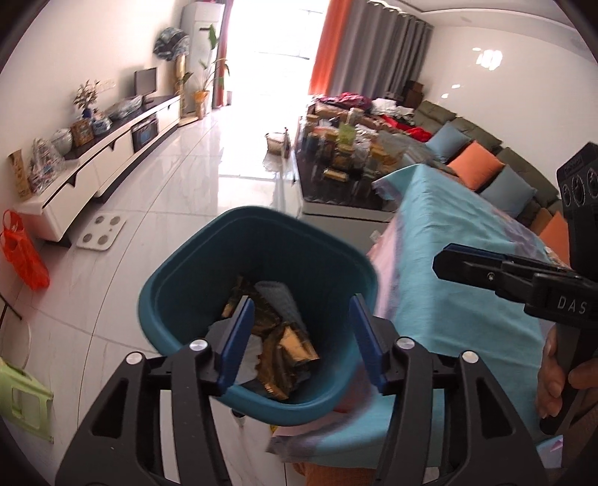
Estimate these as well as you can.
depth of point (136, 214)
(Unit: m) 1.124
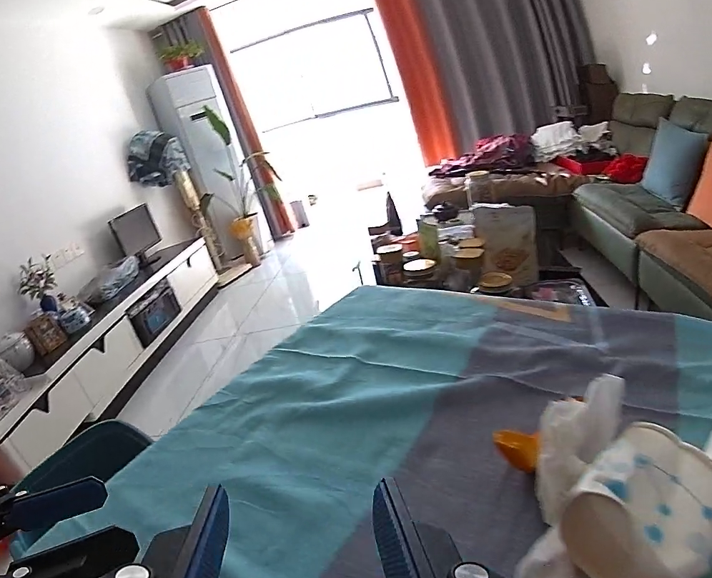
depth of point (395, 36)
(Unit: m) 3.191
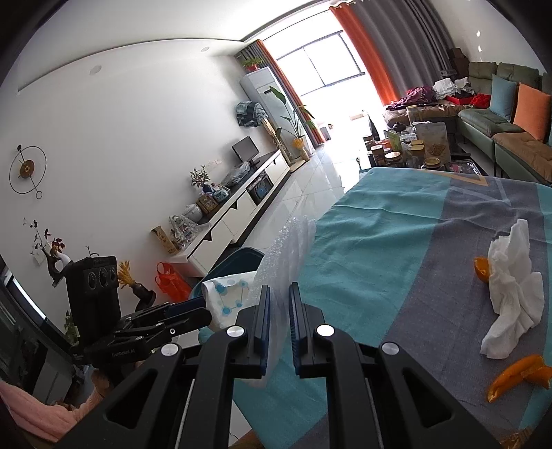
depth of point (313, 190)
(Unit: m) 2.263
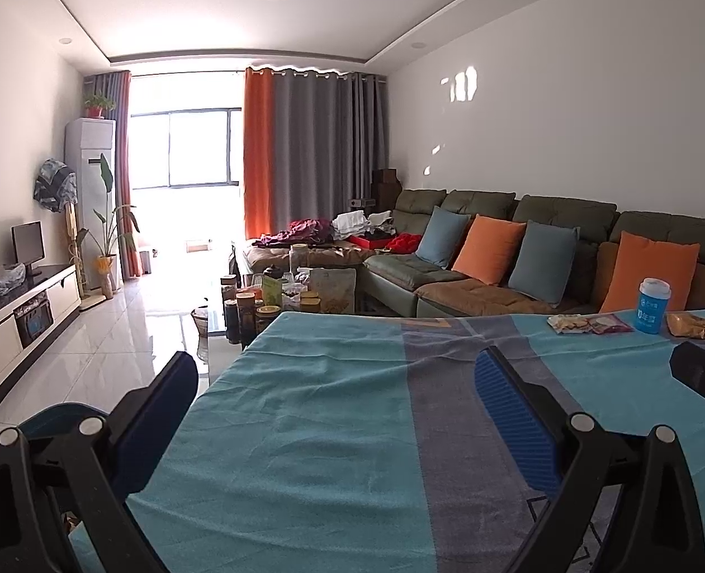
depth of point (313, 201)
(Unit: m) 3.796
